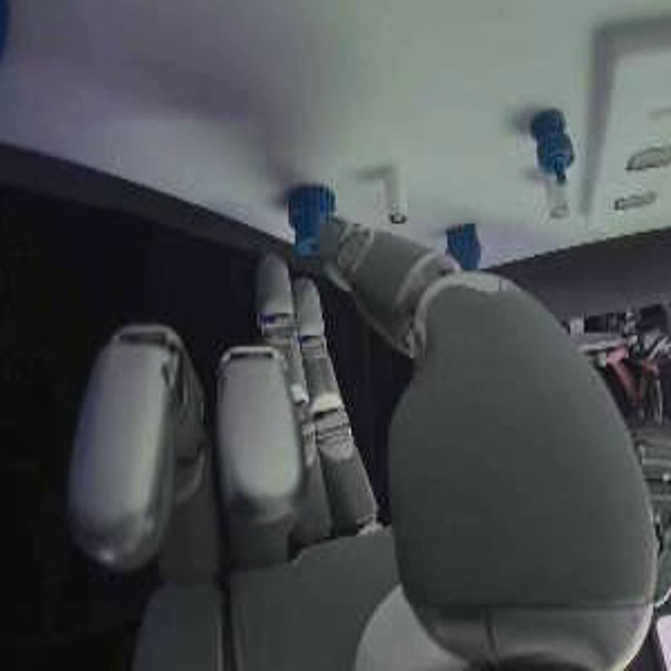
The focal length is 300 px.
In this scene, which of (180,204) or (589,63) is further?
(180,204)

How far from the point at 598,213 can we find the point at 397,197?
0.120 m

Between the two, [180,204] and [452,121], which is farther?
[180,204]

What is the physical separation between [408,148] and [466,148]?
2.3cm

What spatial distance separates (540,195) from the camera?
0.125 meters

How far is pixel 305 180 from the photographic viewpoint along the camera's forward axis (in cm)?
12.2

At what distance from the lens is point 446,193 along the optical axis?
0.430ft

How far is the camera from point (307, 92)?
8.1 cm

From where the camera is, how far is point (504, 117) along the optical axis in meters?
0.084

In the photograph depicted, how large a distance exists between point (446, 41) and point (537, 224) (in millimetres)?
131

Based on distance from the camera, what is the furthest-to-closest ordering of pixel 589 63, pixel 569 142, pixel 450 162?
pixel 450 162 → pixel 569 142 → pixel 589 63

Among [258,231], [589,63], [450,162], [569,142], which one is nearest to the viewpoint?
[589,63]

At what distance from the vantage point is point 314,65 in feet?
0.237

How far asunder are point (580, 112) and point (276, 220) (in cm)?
14.0

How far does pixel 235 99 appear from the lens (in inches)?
3.19

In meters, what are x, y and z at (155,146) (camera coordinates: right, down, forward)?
(-0.067, -0.055, 0.094)

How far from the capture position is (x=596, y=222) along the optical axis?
0.134 metres

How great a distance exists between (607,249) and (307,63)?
9.36 inches

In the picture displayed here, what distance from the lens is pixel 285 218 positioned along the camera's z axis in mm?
151

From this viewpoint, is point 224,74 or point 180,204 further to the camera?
point 180,204

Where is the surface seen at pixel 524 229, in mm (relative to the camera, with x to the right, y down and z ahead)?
(116, -56, 160)

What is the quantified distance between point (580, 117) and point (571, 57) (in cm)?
2.8

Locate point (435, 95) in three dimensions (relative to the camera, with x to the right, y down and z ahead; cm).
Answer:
(2.9, -6.1, 8.0)
